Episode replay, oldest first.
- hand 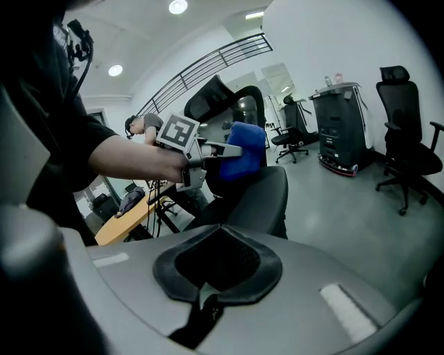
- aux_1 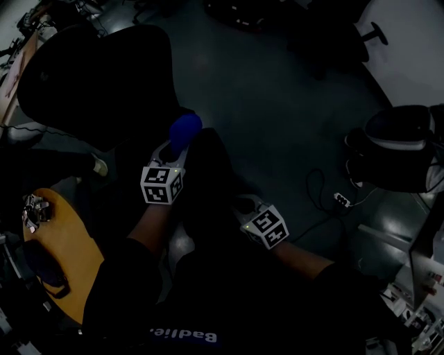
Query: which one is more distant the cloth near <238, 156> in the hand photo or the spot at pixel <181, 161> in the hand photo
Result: The farther one is the cloth near <238, 156> in the hand photo.
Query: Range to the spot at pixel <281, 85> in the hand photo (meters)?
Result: 2.89 m.
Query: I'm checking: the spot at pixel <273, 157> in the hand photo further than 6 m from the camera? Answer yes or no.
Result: No.
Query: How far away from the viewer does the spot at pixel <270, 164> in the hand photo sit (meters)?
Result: Looks like 2.13 m.
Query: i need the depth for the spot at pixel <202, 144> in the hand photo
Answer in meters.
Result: The spot at pixel <202, 144> in the hand photo sits about 0.21 m away.
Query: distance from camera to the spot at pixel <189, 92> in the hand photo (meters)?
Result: Approximately 2.97 m.
